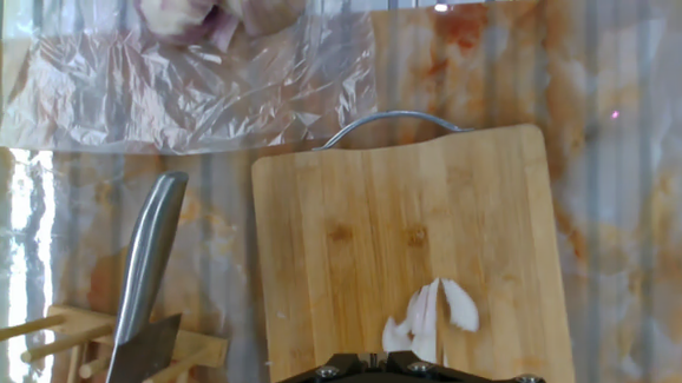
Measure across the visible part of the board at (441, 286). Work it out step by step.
Physical size ~ 23.5 cm
Edges: (265, 308), (559, 272)
Size in pixels = sqrt((559 - 265)**2 + (308 - 272)**2) = 296 px
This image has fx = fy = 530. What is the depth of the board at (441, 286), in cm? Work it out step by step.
Distance from the camera = focal length * physical size / size in pixels = 530 * 23.5 / 296 = 42.1 cm
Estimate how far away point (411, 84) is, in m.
0.44
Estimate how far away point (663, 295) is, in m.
0.42
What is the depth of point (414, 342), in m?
0.42
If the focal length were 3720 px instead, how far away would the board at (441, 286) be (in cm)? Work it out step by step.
Distance from the camera = focal length * physical size / size in pixels = 3720 * 23.5 / 296 = 295.3 cm
